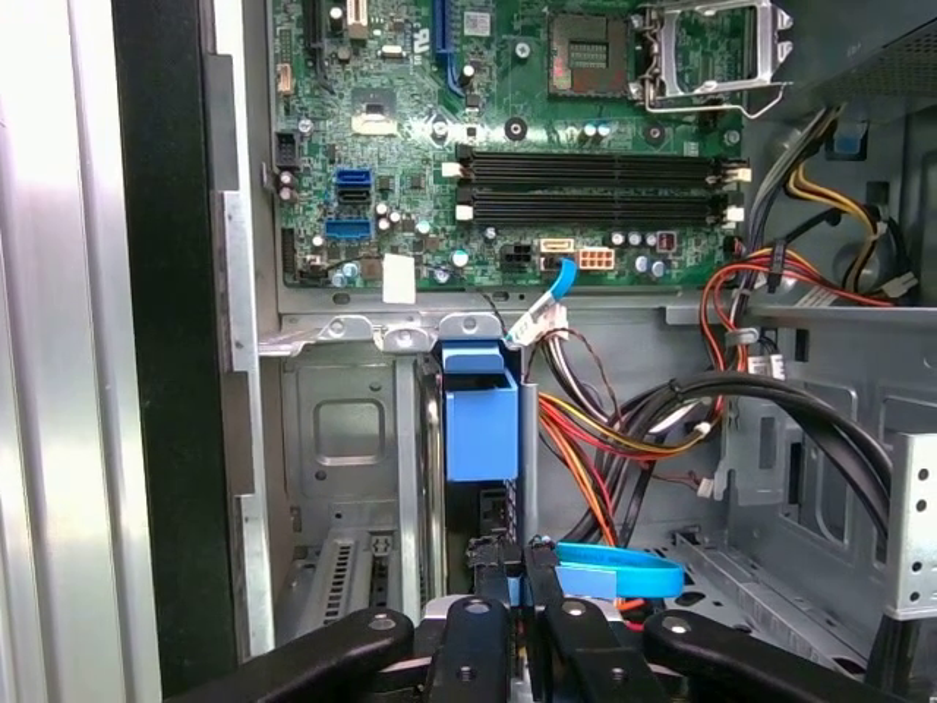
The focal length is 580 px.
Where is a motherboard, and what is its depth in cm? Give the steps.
Location: (473, 138)
Opposite edges: (274, 144), (740, 144)
Size in the image = 740 - 274 = 466 px
Physical size ~ 24.4 cm
Depth = focal length * physical size / size in the image = 580 * 24.4 / 466 = 30.4 cm
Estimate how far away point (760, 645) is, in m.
0.099
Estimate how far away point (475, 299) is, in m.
0.311
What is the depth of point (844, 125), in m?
0.328
